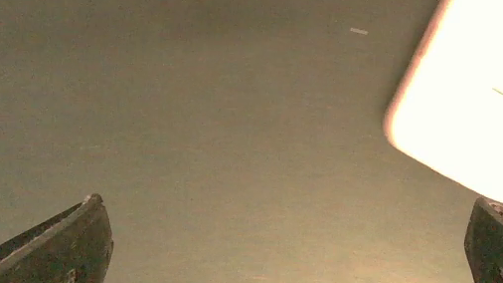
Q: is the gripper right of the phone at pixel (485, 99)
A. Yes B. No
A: B
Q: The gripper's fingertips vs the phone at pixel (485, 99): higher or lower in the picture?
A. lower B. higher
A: A
